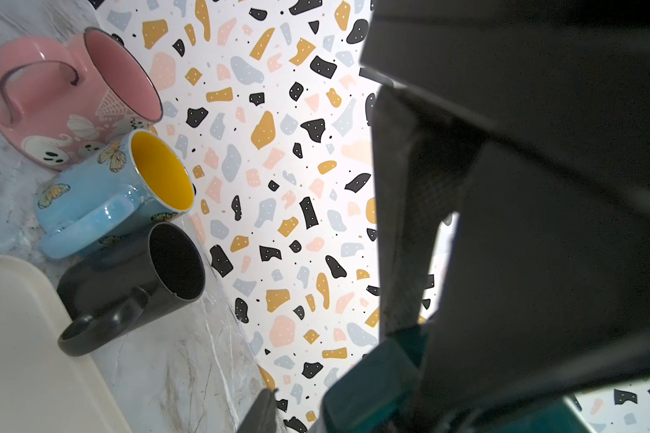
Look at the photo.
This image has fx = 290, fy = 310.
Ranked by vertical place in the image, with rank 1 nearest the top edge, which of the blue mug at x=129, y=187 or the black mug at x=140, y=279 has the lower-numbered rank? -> The blue mug
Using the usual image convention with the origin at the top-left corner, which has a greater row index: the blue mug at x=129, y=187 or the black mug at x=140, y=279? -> The black mug
